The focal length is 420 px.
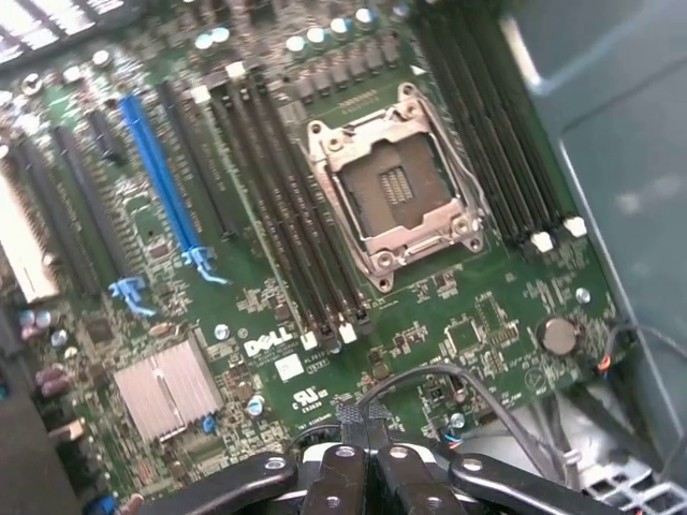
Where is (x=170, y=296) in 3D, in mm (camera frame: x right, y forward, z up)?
(-95, 232, -19)

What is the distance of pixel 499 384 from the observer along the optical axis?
0.239 meters

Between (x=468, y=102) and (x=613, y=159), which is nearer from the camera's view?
(x=613, y=159)

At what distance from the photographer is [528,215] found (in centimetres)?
23.7

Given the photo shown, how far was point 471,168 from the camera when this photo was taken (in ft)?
0.778

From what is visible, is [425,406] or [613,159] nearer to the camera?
[613,159]

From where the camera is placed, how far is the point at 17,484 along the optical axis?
180 millimetres

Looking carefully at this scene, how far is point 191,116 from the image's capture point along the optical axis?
0.761 feet

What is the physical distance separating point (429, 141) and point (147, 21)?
170 millimetres

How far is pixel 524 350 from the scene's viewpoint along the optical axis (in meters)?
0.239

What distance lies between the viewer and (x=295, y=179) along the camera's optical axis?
0.757 feet

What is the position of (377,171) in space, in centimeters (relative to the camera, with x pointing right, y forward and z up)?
(1.9, 23.3, 5.0)

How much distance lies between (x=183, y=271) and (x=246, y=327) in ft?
0.152

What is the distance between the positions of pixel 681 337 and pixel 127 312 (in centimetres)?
28.5

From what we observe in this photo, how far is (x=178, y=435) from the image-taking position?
0.757 feet

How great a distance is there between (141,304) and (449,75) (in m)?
0.213
